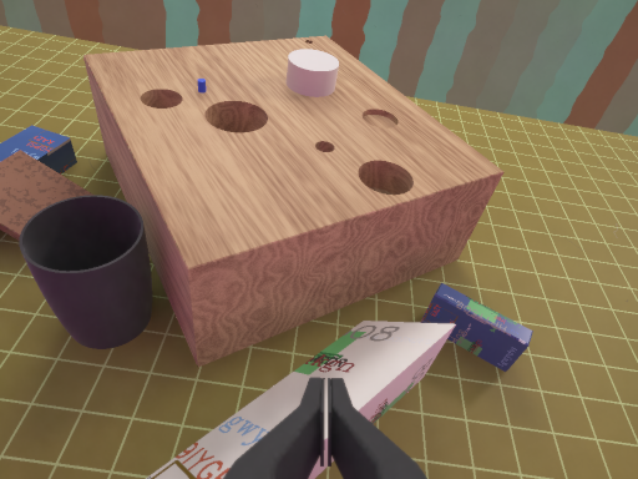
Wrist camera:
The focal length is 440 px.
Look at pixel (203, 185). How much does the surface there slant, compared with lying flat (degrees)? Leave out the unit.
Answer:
0
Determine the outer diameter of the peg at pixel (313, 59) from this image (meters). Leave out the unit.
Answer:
0.034
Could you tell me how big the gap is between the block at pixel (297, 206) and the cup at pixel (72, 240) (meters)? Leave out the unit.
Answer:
0.006
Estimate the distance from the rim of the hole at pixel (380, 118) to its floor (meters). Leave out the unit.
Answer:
0.004
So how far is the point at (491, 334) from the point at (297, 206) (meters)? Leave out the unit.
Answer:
0.128
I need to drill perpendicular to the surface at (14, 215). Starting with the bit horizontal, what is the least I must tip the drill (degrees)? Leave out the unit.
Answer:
71
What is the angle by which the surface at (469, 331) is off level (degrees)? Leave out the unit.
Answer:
90
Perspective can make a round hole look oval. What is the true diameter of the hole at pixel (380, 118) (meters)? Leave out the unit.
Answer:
0.024
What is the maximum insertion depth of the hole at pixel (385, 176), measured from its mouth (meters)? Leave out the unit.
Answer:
0.019
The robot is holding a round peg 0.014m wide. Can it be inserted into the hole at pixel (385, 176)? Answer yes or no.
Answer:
yes
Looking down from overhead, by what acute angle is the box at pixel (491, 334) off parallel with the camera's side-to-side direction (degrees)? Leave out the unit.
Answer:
32
